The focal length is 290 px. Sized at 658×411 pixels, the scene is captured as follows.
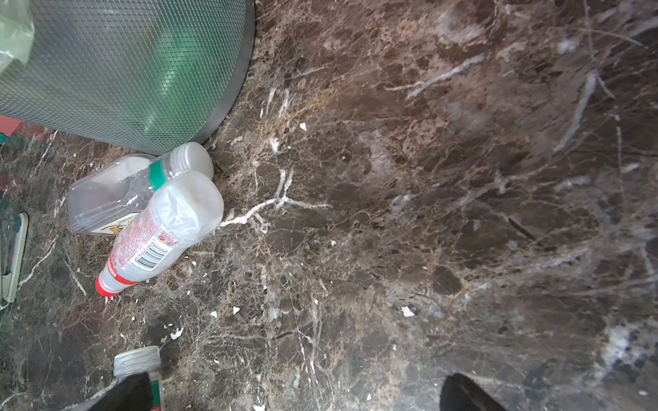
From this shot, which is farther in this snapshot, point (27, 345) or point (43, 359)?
point (27, 345)

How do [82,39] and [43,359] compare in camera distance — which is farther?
[43,359]

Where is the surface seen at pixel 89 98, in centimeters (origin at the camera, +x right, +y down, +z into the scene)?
(-17.7, -7.4, 20.0)

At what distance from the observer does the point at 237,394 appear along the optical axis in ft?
0.789

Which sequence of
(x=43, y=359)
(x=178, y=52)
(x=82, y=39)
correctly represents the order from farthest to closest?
(x=43, y=359)
(x=178, y=52)
(x=82, y=39)

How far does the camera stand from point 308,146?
0.247 metres

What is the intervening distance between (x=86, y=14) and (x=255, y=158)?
14.6 cm

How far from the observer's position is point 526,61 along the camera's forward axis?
0.193m

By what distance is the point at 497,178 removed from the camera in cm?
18.9

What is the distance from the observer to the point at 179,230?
224 millimetres

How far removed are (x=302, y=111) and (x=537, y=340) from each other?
21.5 centimetres

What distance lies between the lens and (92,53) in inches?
7.21

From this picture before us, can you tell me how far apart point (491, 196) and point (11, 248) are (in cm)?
73.0

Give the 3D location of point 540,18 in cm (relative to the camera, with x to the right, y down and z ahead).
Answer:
(12.1, -10.2, 19.4)

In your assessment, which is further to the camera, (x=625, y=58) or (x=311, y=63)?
(x=311, y=63)

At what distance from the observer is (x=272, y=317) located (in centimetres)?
23.8

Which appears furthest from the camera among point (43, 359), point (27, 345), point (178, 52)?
point (27, 345)

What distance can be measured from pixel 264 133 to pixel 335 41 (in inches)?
3.66

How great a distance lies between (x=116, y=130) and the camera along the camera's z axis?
0.241m

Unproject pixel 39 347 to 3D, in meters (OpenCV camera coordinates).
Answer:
(-0.464, 0.212, 0.403)

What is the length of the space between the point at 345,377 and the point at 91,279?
1.223 ft

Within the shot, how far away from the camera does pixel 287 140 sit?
0.843ft

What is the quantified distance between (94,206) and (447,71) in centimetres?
33.3
